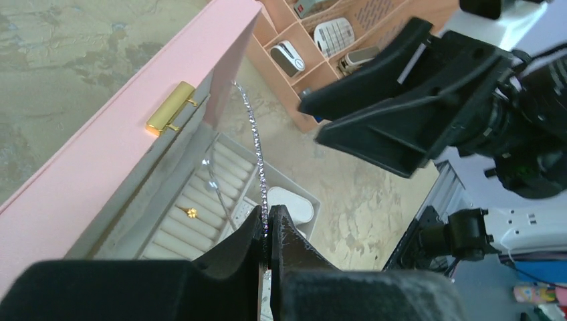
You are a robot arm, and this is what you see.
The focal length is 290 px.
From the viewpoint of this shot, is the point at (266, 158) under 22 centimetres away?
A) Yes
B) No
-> B)
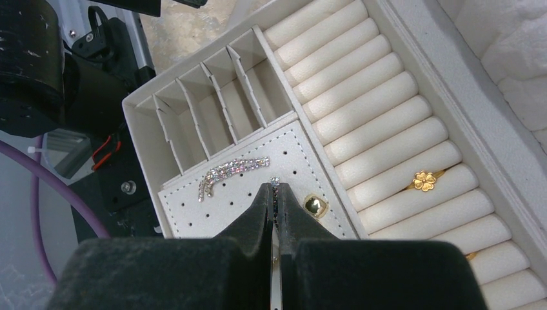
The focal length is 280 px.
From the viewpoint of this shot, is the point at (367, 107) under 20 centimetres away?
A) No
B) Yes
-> B)
